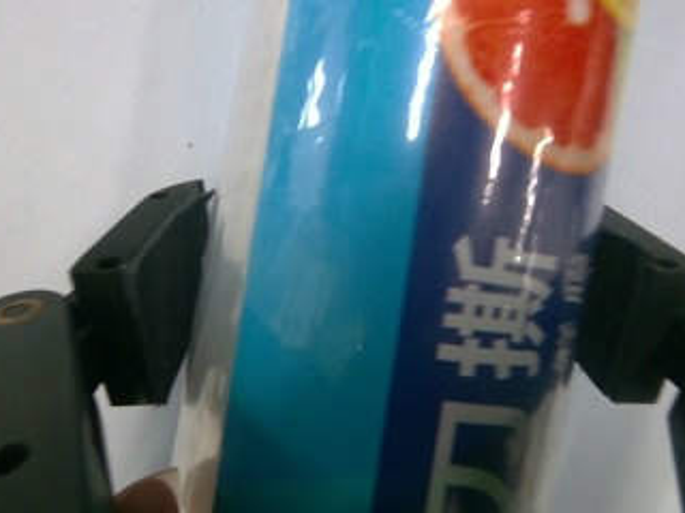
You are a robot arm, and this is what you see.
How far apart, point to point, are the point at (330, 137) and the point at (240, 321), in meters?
0.029 m
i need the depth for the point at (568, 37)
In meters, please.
0.063 m
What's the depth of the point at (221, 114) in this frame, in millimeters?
110 mm
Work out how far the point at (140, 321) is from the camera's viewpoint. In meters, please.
0.076 m
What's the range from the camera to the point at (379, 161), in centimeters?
6.1 cm
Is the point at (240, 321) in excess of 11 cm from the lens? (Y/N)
N
